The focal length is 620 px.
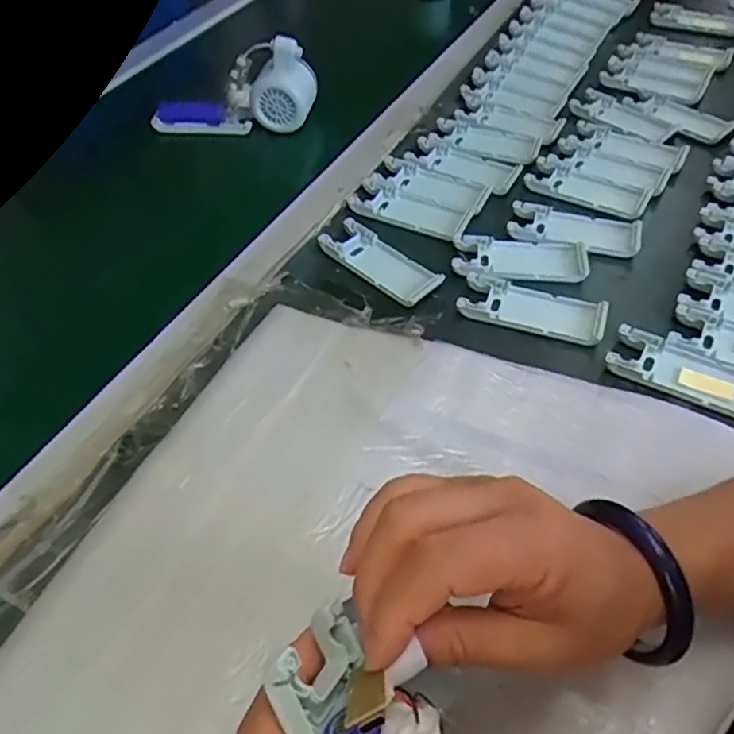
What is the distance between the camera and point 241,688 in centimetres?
30.4

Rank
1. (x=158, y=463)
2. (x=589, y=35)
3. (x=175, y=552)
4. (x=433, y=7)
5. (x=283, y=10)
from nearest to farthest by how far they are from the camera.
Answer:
(x=175, y=552) < (x=158, y=463) < (x=589, y=35) < (x=433, y=7) < (x=283, y=10)

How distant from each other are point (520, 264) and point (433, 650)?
1.145ft

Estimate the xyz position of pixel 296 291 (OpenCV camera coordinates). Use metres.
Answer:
(-0.054, -0.058, 0.482)

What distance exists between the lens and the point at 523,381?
1.337ft

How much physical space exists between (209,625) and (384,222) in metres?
0.349

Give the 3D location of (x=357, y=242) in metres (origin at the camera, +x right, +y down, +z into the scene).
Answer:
(-0.008, -0.103, 0.517)

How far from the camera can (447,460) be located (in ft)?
1.236

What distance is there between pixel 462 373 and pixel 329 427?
9.5 centimetres

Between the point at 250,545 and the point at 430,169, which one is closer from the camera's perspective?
the point at 250,545

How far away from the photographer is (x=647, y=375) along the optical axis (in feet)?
1.365

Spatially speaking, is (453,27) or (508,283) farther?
(453,27)

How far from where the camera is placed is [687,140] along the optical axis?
0.594 meters

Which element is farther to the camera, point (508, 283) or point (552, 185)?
point (552, 185)

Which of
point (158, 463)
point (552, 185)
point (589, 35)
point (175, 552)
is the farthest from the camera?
point (589, 35)

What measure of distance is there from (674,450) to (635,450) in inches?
0.88

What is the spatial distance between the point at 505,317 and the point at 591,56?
42.3cm

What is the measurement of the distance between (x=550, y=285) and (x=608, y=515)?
0.251 metres

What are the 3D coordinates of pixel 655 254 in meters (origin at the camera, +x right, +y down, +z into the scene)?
(0.234, -0.091, 0.504)

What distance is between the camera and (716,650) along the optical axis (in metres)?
0.301

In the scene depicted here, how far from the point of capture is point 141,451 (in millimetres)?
389

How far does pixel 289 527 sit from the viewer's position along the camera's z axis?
0.350 meters

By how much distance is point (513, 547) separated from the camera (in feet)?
0.657
